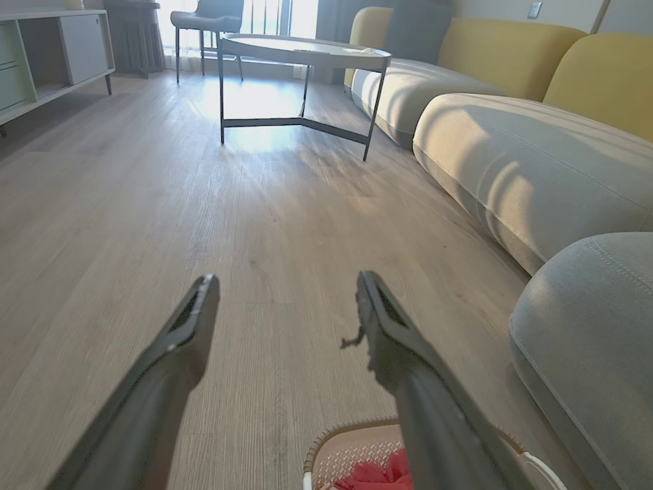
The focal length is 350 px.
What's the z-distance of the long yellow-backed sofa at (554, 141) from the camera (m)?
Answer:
1.00m.
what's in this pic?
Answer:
A gripper's two jaws reach over a wood-look living room floor, with a basket holding something red below and a sofa, table, chair and cabinet around the room.
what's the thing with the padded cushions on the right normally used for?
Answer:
It's for sitting or lounging on.
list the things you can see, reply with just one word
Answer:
Furniture
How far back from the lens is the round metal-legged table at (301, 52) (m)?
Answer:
1.45m.
